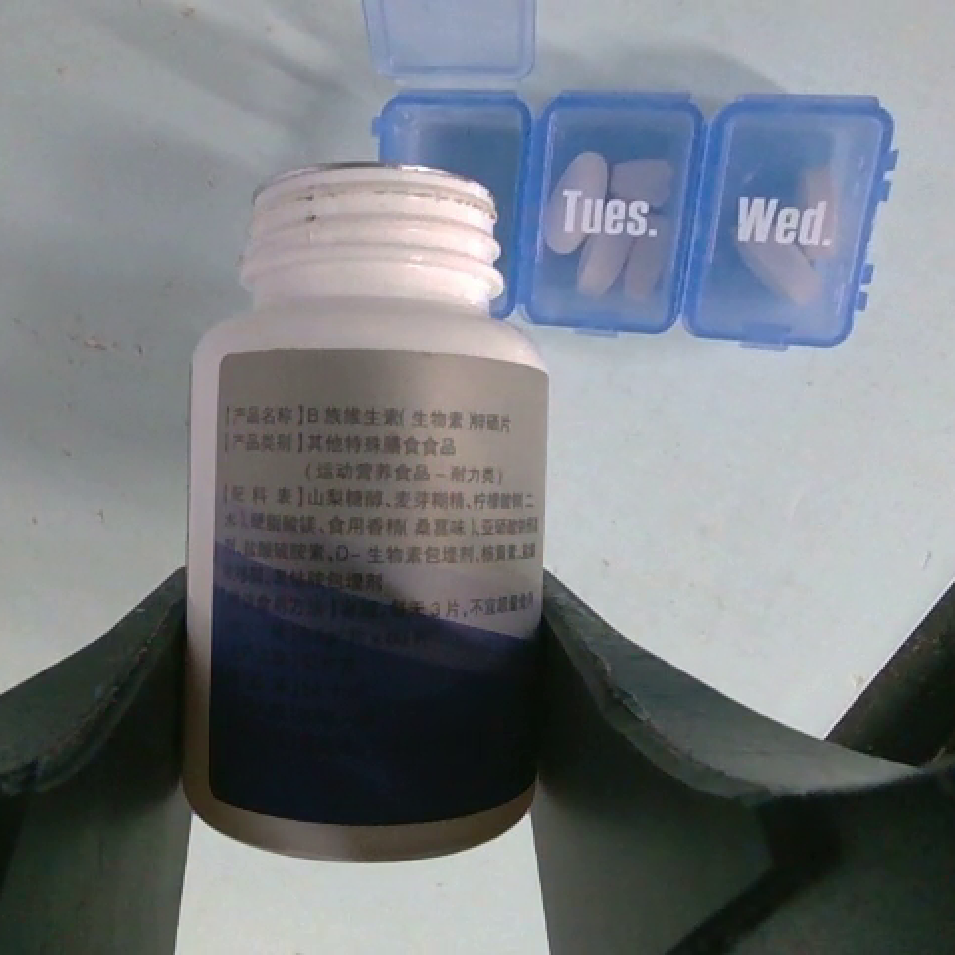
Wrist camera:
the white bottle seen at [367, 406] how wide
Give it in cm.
It's about 4.5 cm across.
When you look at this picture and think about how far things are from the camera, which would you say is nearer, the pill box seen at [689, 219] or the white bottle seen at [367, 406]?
The white bottle is nearer the lens.
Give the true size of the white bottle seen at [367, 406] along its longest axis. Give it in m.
Around 0.082 m long.
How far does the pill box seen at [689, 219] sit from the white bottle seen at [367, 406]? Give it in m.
The distance is about 0.082 m.
